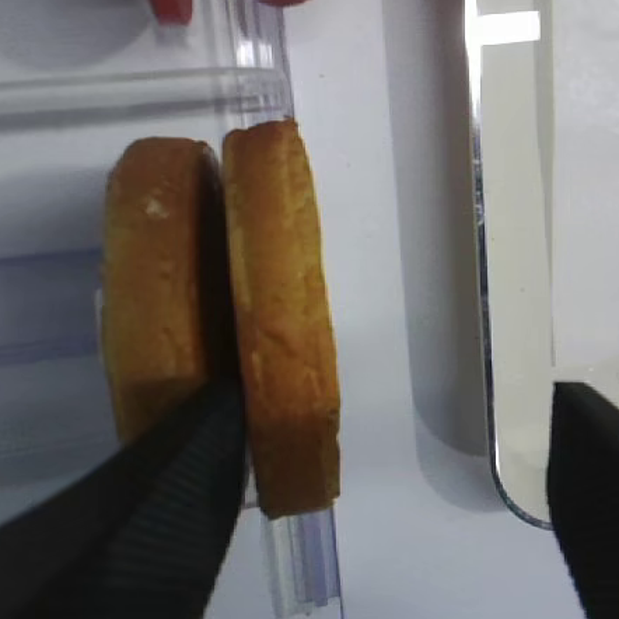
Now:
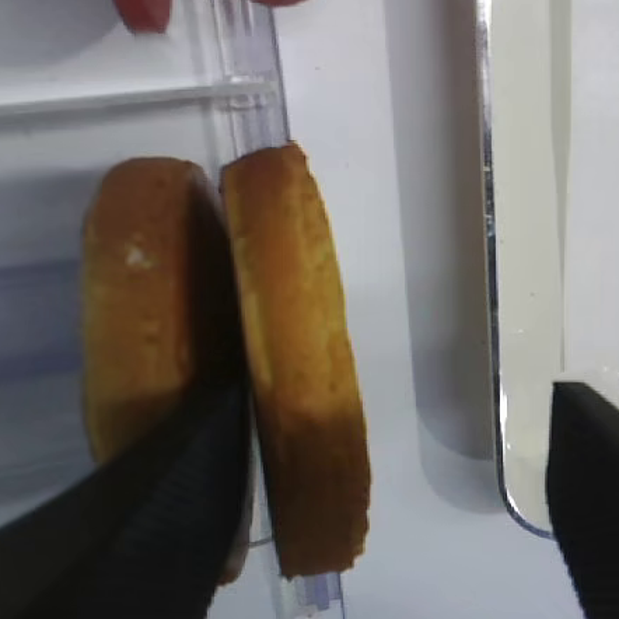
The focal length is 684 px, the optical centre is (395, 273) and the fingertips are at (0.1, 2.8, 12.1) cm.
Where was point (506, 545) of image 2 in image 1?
[503, 544]
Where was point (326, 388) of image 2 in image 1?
[300, 311]
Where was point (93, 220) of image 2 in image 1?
[117, 177]
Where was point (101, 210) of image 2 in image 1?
[125, 170]
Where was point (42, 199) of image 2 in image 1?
[66, 196]
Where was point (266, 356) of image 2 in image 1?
[247, 281]
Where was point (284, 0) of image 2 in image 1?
[290, 0]
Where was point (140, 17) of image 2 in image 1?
[166, 4]
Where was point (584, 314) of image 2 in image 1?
[573, 310]
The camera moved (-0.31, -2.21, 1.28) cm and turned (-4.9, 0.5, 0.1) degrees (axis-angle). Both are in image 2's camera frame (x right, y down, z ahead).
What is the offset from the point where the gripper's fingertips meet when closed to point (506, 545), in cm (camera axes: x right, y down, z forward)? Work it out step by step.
Same point in image 1: (503, 544)
Lens distortion: small
Without the rotation = (503, 544) rotated by (4.9, -0.5, -0.1) degrees = (494, 478)
Parallax in y = 478 - 545 = -67 px
Pixels from centre = 478 - 273 = 205 px
Depth = (focal length * move down - pixels from centre * move ahead) / parallax = (684 * (-2.21) - 205 * 1.28) / (-67) = (-1511.64 - 262.4) / (-67) = -1774.04 / (-67) = 26.5 cm
Right of the camera = (x - centre x) * depth / focal length = (506 - 395) * 26.5 / 684 = 4.3 cm
Down from the camera = (y - centre y) * depth / focal length = (545 - 273) * 26.5 / 684 = 10.5 cm
Offset = (right, down, depth) - fingertips = (4.3, 10.5, 26.5) - (0.1, 2.8, 12.1) = (4.2, 7.7, 14.4) cm
Would the fingertips close on that exact spot? no
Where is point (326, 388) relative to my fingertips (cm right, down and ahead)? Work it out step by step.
Same point in image 1: (300, 311)
Lens distortion: small
Without the rotation = (300, 311) rotated by (4.9, -0.5, -0.1) degrees = (294, 253)
Parallax in y = 253 - 388 = -135 px
Pixels from centre = 253 - 273 = -20 px
Depth = (focal length * move down - pixels from centre * move ahead) / parallax = (684 * (-2.21) - (-20) * 1.28) / (-135) = (-1511.64 - (-25.6)) / (-135) = -1486.04 / (-135) = 11.0 cm
Right of the camera = (x - centre x) * depth / focal length = (326 - 395) * 11.0 / 684 = -1.1 cm
Down from the camera = (y - centre y) * depth / focal length = (388 - 273) * 11.0 / 684 = 1.8 cm
Offset = (right, down, depth) - fingertips = (-1.1, 1.8, 11.0) - (0.1, 2.8, 12.1) = (-1.2, -1.0, -1.1) cm
Would the fingertips close on that exact spot? maybe
